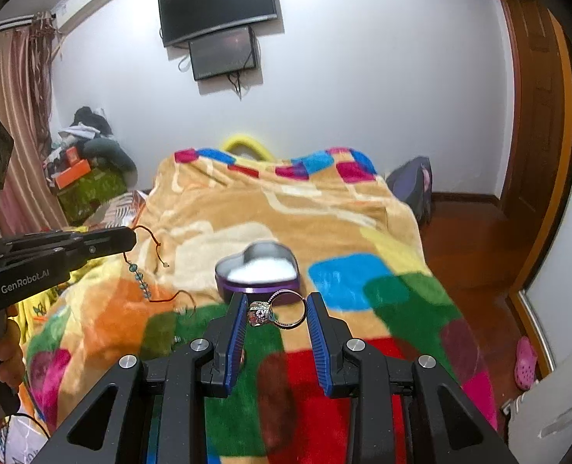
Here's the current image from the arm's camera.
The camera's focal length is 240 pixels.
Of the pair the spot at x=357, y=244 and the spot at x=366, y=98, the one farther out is the spot at x=366, y=98.
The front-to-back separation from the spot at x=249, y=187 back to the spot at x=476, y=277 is 0.45 m.
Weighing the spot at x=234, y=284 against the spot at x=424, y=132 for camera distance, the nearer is the spot at x=234, y=284.
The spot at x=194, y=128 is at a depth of 1.44 m.
